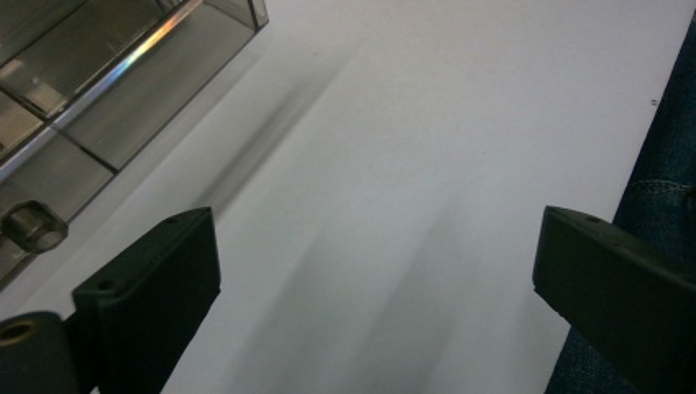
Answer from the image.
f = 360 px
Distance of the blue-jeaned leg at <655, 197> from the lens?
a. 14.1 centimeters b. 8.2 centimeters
a
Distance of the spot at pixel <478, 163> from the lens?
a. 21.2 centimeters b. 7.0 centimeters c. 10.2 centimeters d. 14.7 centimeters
d
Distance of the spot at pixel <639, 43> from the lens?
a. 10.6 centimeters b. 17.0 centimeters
b
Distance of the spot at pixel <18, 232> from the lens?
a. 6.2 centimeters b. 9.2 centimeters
b
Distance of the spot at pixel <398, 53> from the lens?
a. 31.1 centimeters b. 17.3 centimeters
b
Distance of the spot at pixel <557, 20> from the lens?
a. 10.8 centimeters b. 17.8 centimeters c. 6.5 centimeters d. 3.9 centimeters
b
